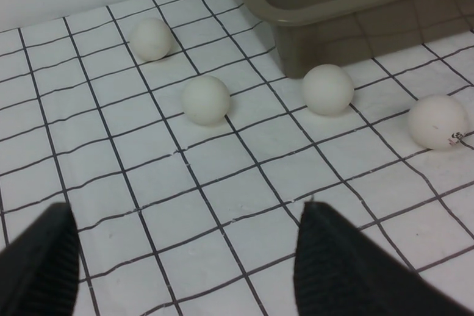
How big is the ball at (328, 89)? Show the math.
Physical size ≈ 4.0 cm
Opposite edges: (301, 89), (354, 89)
Size in pixels = 354 - 301 = 53 px
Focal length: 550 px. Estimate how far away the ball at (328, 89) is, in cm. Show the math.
Depth = focal length * physical size / size in pixels = 550 * 4.0 / 53 = 41.5 cm
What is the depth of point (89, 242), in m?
0.389
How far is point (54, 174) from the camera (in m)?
0.437
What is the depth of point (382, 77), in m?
0.476
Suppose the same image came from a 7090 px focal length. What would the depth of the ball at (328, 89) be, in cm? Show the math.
Depth = focal length * physical size / size in pixels = 7090 * 4.0 / 53 = 535.1 cm
